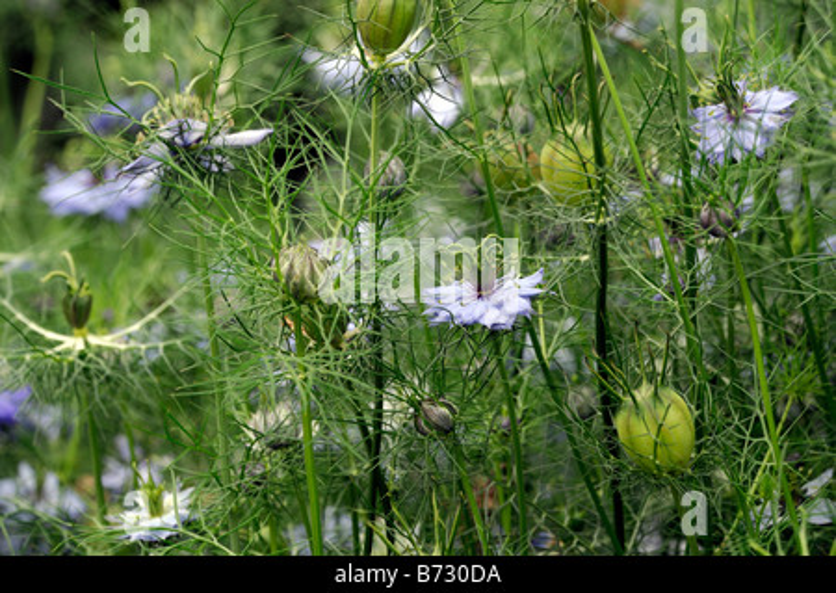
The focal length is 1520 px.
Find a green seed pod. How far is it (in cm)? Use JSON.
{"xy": [656, 430], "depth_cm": 39.8}
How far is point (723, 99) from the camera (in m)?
0.425
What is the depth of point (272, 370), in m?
0.403
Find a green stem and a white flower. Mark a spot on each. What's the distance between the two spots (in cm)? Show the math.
Green stem: at (376, 326), depth: about 42.6 cm
White flower: at (192, 142), depth: about 42.8 cm
Offset in the image plane: about 7.3 cm
Depth offset = 42.8 - 42.6 = 0.2 cm
Straight-line distance = sqrt(offset in the image plane^2 + depth offset^2) = sqrt(7.3^2 + 0.2^2) = 7.3 cm
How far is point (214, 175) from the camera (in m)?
0.437
